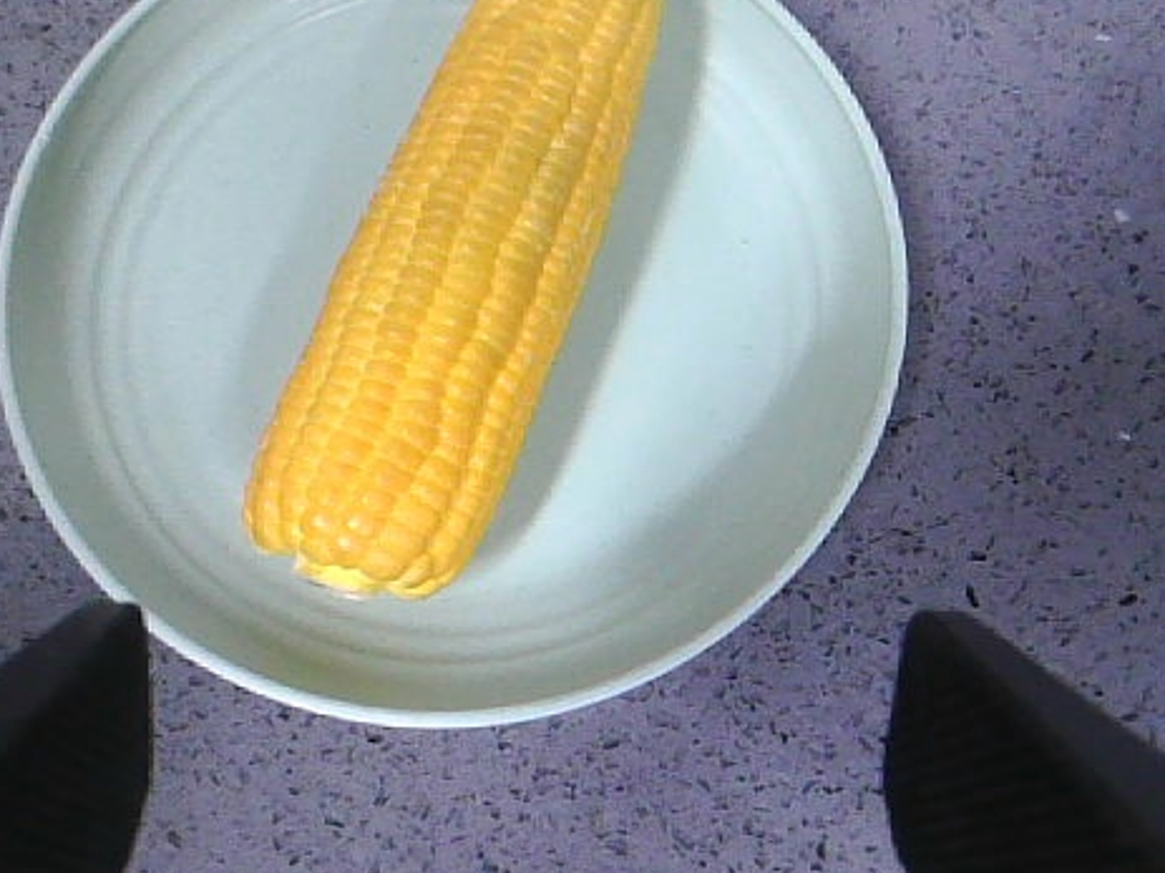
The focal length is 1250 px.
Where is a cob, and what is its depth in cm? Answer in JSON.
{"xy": [393, 439], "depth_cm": 23.3}
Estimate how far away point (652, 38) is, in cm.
27.4
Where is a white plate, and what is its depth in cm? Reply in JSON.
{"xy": [210, 154], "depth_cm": 29.2}
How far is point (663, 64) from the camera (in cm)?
29.7
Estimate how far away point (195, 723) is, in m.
0.26
